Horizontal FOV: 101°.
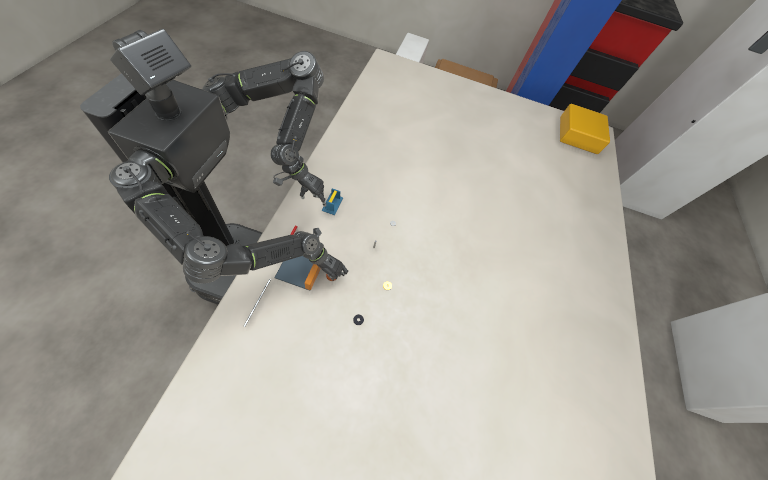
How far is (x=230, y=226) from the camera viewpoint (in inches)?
74.94

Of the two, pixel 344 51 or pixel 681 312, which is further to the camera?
pixel 344 51

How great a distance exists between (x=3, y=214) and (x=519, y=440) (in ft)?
10.023

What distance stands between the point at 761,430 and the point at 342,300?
9.448ft

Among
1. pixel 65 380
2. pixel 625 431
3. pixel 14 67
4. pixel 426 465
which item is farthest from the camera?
pixel 14 67

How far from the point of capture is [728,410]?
1.837 metres

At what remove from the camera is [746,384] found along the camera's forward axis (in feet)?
5.798

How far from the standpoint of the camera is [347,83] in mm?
3129

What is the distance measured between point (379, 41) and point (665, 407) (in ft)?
12.964

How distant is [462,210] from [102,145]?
2.633 m

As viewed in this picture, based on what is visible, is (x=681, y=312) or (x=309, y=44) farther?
(x=309, y=44)

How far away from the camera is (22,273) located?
1.831 m

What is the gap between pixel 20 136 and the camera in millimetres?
2273

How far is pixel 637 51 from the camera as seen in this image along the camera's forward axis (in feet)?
6.954

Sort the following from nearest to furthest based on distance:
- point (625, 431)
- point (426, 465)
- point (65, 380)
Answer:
1. point (426, 465)
2. point (625, 431)
3. point (65, 380)

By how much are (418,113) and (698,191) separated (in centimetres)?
244.2

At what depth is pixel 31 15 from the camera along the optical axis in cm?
250.3

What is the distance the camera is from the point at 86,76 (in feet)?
8.699

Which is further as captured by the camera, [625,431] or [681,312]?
[681,312]

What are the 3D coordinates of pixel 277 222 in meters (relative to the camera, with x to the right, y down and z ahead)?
(-0.427, -0.070, 1.282)

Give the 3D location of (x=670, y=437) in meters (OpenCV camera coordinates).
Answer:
(1.729, 1.192, 1.931)

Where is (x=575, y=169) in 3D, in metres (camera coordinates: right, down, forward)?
(1.029, -0.379, 1.719)

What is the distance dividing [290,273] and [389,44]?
10.526 ft
